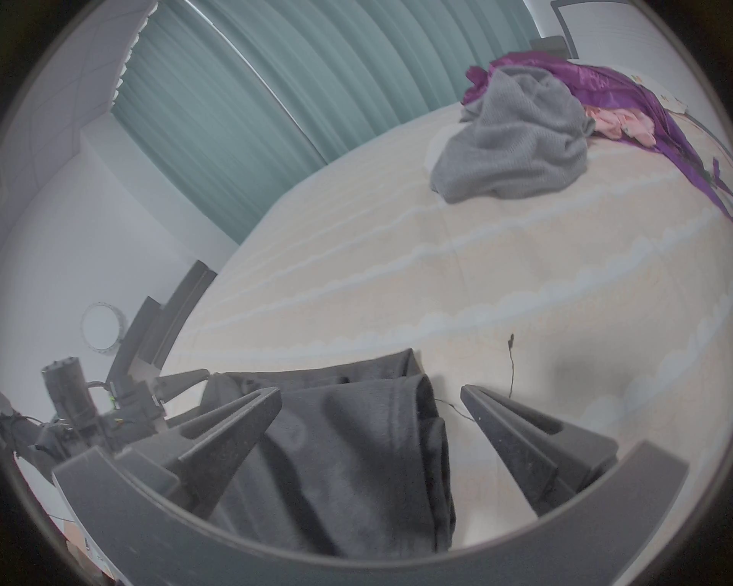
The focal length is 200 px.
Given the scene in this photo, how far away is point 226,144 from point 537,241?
207.8 centimetres

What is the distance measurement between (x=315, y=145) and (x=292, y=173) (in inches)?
12.69

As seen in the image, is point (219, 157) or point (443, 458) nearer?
point (443, 458)

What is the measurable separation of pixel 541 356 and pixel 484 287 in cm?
5.9

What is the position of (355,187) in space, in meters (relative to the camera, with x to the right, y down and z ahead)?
(-0.025, -0.248, 0.428)

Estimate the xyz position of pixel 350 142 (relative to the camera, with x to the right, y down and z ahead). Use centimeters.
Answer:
(-10.7, -104.1, 116.4)

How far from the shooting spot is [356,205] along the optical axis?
1.143 feet

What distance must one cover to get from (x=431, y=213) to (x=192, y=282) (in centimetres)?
247.9

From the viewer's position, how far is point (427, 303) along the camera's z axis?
146 millimetres

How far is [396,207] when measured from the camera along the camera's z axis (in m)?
0.261

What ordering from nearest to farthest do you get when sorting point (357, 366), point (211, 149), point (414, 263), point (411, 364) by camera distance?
1. point (411, 364)
2. point (357, 366)
3. point (414, 263)
4. point (211, 149)

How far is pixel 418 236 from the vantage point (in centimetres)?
19.8

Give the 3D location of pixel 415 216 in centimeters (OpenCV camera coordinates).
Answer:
(5.8, -9.1, 22.4)

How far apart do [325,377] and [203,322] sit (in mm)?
559

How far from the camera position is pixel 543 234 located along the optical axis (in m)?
0.121

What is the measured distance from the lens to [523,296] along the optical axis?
10.8 centimetres

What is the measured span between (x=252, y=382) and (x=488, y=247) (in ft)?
0.875

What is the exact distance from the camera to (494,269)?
13.0 cm

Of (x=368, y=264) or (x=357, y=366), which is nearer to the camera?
(x=357, y=366)

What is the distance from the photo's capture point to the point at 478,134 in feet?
0.500

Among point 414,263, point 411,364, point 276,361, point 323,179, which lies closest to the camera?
point 411,364

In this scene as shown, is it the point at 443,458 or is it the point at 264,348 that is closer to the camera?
the point at 443,458

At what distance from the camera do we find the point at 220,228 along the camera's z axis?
200.6 centimetres
